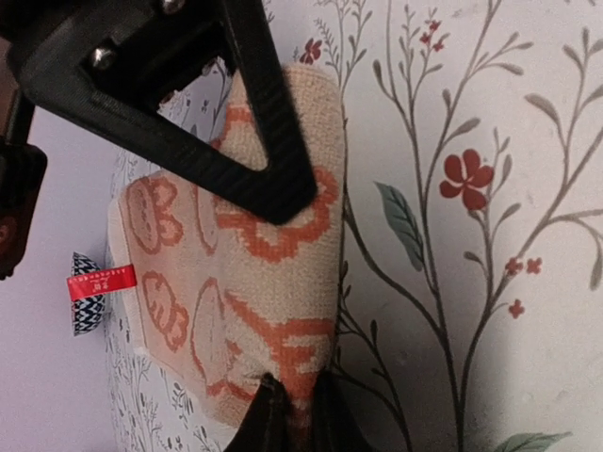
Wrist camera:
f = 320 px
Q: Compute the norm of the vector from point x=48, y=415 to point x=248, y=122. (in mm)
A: 565 mm
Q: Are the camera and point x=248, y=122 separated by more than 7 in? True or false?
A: false
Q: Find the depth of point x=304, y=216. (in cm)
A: The depth is 8.7 cm.
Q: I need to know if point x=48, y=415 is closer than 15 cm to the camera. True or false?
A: false
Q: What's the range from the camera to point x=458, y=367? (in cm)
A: Maybe 6.8 cm.
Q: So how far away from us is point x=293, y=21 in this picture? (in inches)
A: It's roughly 5.4 in from the lens.
